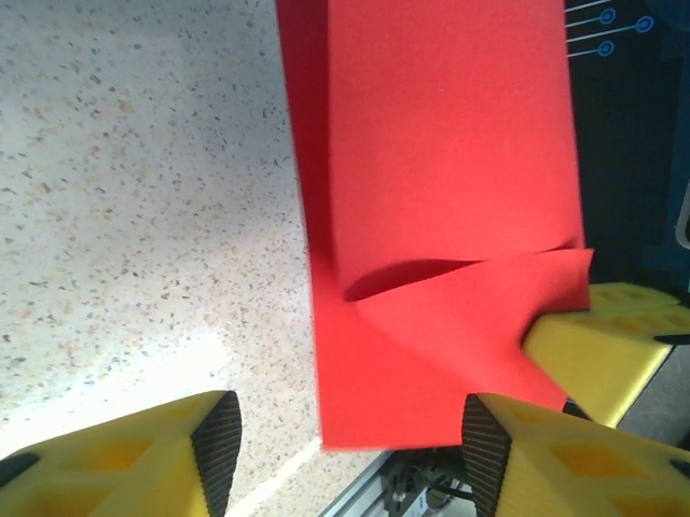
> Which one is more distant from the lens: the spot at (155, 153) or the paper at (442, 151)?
the spot at (155, 153)
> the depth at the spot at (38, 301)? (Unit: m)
0.190 m
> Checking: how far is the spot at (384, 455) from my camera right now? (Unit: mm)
411 mm
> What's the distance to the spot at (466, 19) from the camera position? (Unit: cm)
11.3 cm
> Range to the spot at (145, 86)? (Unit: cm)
21.4 cm
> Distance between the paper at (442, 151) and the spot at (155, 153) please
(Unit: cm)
16.6 cm
